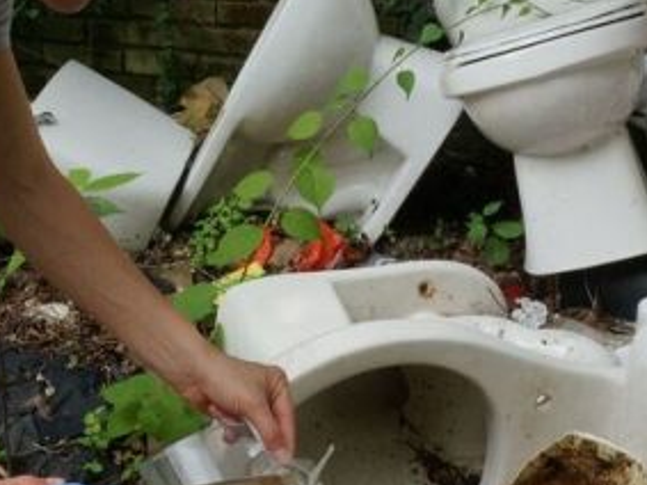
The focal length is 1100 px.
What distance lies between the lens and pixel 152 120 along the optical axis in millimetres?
2546

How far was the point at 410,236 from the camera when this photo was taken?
254cm

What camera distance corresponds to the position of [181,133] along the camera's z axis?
2538 millimetres

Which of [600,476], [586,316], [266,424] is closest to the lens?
[266,424]

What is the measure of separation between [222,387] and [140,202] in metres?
1.17

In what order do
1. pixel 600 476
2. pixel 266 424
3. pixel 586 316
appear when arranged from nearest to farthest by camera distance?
pixel 266 424
pixel 600 476
pixel 586 316

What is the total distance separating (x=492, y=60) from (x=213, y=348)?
102 centimetres

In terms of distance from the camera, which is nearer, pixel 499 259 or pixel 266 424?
pixel 266 424

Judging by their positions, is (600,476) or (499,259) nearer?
(600,476)

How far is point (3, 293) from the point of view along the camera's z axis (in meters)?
2.36

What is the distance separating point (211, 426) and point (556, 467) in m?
0.48

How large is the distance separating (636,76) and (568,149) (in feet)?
0.64

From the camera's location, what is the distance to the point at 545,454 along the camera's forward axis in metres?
1.57

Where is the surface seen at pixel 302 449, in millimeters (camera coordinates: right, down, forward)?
(-37, 332, 1802)

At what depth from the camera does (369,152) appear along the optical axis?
8.06 feet

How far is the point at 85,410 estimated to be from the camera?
2035mm

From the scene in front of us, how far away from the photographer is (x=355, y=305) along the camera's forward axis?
1758 mm

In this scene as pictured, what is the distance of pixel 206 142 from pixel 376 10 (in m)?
0.69

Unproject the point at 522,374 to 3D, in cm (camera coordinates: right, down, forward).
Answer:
(27, 18, 157)

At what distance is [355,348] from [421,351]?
96 millimetres

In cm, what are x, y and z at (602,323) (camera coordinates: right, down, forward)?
(55, 16, 228)

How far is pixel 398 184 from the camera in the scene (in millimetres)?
2443
